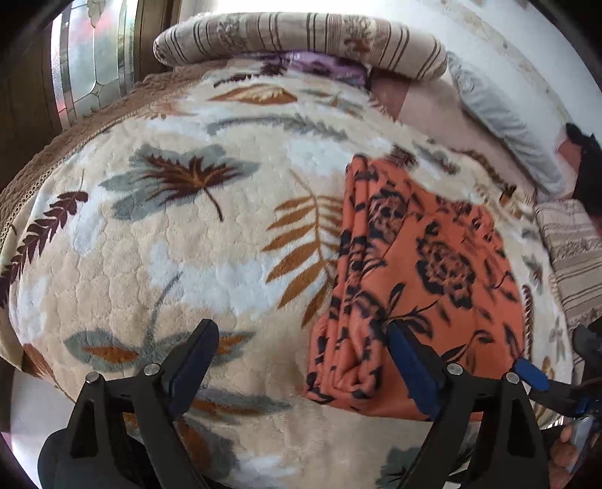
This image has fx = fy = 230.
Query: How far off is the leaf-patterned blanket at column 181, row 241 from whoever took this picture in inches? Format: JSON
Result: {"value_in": 6.4}
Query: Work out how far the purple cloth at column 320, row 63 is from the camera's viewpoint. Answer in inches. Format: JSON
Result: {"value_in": 15.9}
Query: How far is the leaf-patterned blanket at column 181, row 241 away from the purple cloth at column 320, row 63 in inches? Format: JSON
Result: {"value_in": 20.8}
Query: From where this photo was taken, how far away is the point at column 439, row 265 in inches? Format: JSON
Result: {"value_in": 6.6}
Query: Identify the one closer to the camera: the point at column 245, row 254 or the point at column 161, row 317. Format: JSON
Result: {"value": "point at column 161, row 317"}
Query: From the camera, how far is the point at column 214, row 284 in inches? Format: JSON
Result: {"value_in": 6.0}
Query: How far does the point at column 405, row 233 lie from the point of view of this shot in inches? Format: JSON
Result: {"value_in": 6.8}
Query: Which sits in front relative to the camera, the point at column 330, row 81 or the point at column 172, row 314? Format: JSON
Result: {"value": "point at column 172, row 314"}
